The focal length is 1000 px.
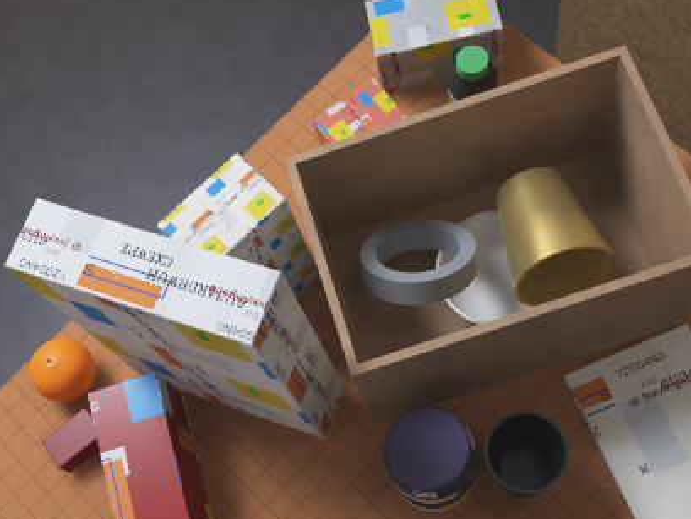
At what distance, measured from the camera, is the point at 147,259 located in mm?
679

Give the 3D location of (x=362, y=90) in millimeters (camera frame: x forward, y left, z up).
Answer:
(953, -16, 160)

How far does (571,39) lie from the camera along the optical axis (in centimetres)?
151.0

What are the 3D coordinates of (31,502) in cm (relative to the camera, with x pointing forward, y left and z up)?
(94.0, 30.0, -23.2)

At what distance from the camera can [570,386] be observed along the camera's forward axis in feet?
2.96

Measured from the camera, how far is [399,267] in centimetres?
97.3

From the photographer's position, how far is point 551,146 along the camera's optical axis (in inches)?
37.49

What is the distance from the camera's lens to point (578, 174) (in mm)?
984

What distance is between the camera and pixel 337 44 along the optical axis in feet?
6.72

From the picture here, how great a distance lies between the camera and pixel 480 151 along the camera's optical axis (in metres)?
0.92

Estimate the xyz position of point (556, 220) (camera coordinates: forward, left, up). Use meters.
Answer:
(0.846, -0.179, 0.033)

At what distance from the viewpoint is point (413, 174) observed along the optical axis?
92.3 cm
